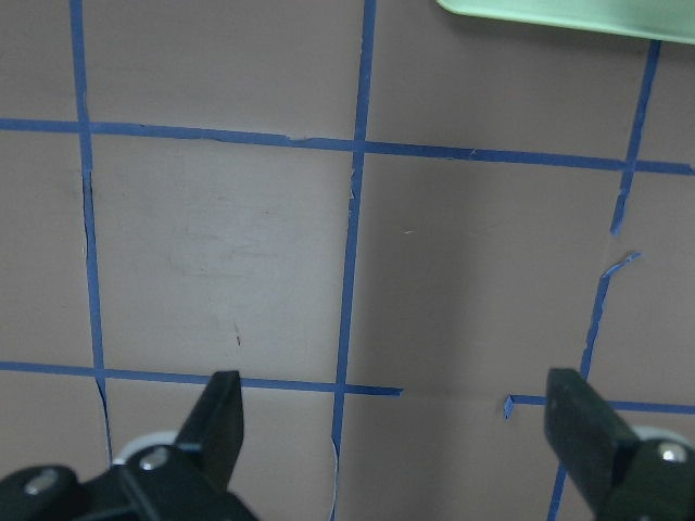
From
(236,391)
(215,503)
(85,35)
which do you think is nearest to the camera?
(215,503)

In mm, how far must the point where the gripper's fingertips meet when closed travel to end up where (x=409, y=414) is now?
375

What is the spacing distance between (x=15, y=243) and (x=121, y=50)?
20.3cm

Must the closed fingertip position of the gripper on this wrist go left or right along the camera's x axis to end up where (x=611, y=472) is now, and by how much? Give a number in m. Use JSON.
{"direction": "right", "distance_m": 0.042}

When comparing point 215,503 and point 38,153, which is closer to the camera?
point 215,503

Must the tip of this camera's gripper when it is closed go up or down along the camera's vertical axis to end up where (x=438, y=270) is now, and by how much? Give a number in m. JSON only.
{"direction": "up", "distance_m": 0.027}

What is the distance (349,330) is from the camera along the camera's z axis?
0.488 metres

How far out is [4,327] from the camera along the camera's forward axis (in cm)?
48.7

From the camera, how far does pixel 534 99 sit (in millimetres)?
431

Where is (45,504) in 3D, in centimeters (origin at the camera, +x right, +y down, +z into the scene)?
(-5.3, 4.2, 8.7)

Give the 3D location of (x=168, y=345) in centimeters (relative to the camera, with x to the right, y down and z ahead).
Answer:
(-18.1, 8.4, 49.2)

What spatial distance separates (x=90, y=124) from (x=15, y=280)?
0.168 meters

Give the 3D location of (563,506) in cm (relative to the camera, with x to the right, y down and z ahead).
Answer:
(22.2, 26.6, 54.3)

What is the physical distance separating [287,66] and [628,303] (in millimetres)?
379

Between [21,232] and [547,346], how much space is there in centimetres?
50.5

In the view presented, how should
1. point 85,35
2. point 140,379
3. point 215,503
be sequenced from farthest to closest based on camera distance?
1. point 140,379
2. point 85,35
3. point 215,503

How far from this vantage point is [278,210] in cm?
45.6

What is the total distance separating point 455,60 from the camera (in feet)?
1.388

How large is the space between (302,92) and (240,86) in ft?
0.172

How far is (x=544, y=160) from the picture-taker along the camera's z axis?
44.5cm

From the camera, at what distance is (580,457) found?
0.121 metres

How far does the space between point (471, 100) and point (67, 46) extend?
1.117ft

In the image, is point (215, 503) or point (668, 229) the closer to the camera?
point (215, 503)

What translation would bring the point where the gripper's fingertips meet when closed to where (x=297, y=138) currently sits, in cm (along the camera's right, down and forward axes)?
(-6.3, -14.3, 28.0)

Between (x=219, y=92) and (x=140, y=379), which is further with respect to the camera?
(x=140, y=379)

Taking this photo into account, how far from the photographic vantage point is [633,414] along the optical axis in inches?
20.20

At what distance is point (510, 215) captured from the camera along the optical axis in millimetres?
458
